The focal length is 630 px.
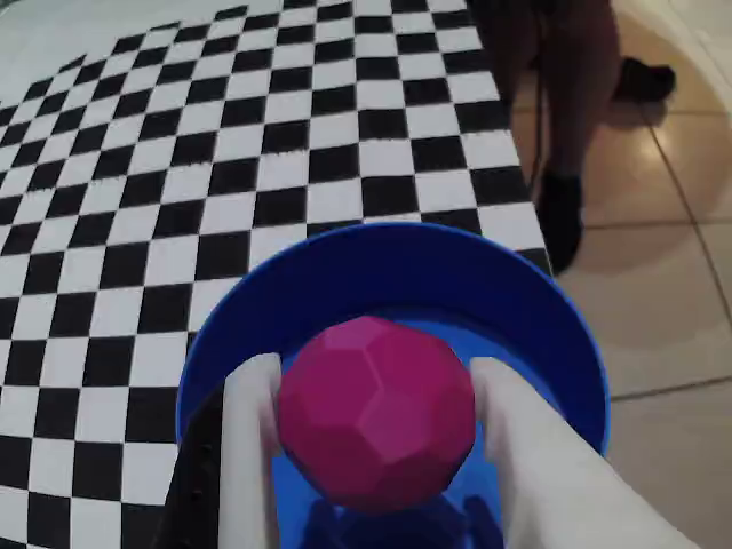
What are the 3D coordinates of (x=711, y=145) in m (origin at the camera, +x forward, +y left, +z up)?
(1.305, -0.714, 0.296)

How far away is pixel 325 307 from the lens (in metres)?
0.191

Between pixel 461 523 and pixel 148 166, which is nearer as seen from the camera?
pixel 461 523

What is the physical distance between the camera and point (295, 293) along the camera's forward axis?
179 mm

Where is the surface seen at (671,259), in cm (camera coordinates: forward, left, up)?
(111.0, -49.8, 2.1)

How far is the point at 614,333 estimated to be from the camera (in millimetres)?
1024

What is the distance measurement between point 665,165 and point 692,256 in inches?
9.96

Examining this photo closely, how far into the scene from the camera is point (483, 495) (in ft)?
0.540

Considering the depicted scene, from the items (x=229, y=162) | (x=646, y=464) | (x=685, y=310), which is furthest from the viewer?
(x=685, y=310)

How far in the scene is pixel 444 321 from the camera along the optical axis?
0.196 m

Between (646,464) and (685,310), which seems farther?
(685,310)

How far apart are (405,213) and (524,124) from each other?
3.296 feet

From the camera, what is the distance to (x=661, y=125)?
4.401 feet

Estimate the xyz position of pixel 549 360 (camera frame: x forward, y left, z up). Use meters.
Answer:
(0.174, -0.039, -0.026)

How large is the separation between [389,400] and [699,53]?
179.9 cm

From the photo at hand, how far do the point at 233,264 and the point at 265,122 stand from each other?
0.075 meters

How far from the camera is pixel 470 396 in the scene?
0.378 ft

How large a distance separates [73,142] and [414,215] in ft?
0.569

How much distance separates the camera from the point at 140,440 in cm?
17.4

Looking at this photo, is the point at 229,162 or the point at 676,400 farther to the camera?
the point at 676,400

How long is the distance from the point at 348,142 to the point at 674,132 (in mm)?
1286

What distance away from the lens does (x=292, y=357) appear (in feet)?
0.622

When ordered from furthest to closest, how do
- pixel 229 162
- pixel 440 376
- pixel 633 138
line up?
pixel 633 138 → pixel 229 162 → pixel 440 376
